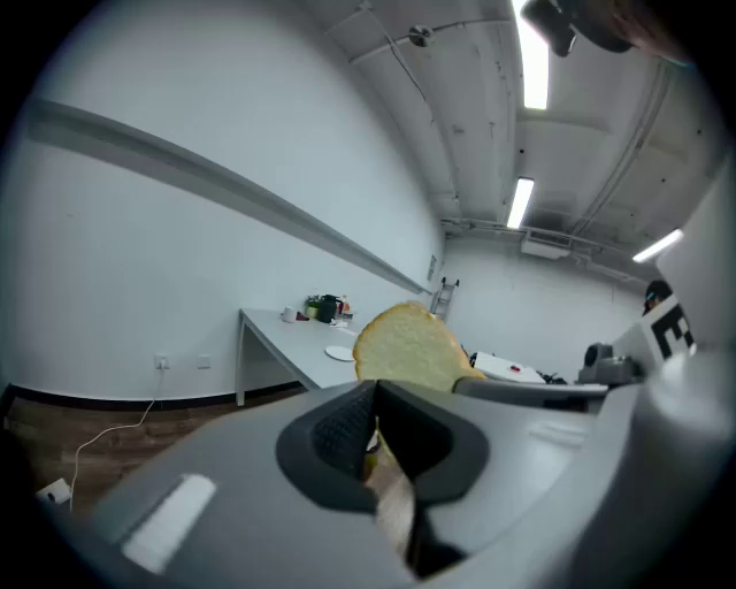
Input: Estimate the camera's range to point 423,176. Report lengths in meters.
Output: 2.384 m
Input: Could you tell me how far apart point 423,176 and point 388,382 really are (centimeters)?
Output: 311.8 cm
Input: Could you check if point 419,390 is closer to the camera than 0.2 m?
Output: yes
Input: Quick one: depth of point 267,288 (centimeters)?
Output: 110.0 cm
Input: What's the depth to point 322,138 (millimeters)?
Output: 972 mm
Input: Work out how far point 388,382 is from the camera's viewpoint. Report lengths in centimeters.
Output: 10.2 cm
